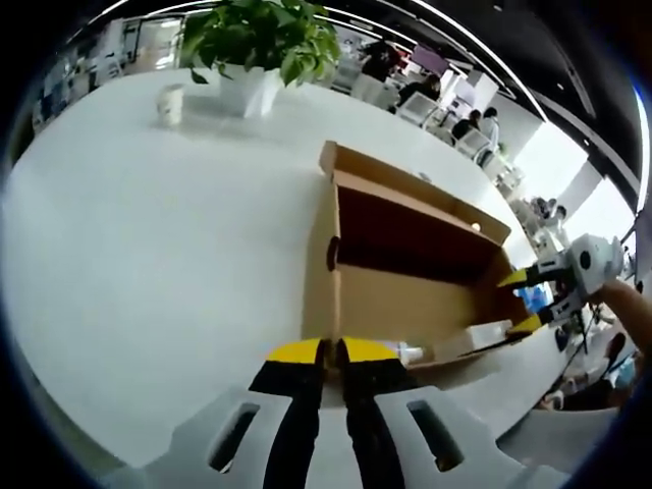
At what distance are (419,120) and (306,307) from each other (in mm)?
2925

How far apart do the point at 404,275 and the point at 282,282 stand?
0.521ft

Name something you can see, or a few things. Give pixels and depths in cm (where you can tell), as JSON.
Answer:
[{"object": "white pot", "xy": [251, 93], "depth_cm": 35.2}, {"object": "open brown cardboard shoe box", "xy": [336, 295], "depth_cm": 12.3}, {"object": "small white paper cup", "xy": [168, 103]}, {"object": "round white table", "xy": [132, 265]}]

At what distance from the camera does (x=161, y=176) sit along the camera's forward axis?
23.3 centimetres

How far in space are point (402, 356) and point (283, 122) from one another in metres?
0.50

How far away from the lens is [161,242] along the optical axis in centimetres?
18.5

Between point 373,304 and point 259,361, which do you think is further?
point 373,304

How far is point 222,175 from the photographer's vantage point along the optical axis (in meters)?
0.28

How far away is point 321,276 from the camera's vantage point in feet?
0.51

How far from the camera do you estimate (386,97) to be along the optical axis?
2.26 metres

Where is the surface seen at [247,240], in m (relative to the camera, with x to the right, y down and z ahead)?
(-0.097, -0.001, 0.229)

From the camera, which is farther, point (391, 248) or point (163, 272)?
point (391, 248)

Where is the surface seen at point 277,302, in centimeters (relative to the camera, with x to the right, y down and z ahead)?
(-5.5, 5.9, 20.2)

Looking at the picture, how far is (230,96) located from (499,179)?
5.19 m

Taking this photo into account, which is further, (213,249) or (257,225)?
(257,225)

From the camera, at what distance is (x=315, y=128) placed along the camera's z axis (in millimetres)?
465

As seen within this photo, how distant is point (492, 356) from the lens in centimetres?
24.4

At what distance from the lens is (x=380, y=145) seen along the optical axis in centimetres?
53.6
